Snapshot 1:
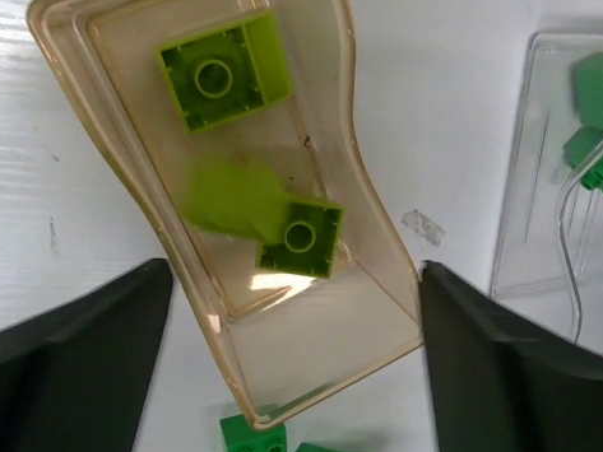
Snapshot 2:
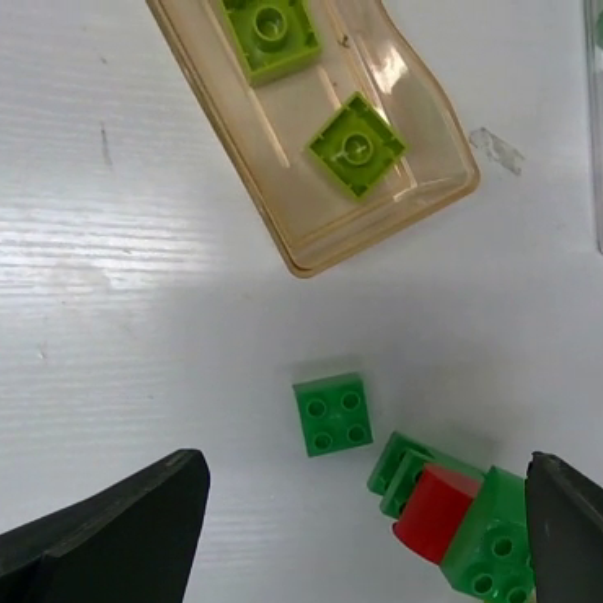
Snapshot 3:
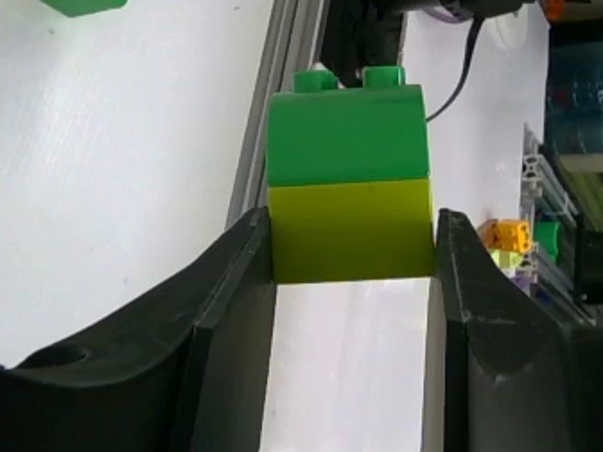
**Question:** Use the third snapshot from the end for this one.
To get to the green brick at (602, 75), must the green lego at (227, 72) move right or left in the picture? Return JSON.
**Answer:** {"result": "right"}

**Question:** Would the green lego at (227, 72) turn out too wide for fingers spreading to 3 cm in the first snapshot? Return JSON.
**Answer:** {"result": true}

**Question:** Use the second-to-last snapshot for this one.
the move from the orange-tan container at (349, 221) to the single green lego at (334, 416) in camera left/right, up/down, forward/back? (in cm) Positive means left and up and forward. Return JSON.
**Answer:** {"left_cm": 0.7, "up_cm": -9.0, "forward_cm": -0.1}

